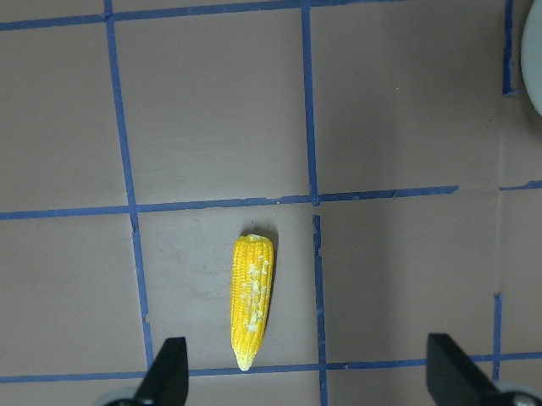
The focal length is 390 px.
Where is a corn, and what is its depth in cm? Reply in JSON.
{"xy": [252, 249], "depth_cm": 48.1}
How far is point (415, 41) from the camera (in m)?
0.468
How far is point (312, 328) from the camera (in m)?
0.533
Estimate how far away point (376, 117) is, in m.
0.484
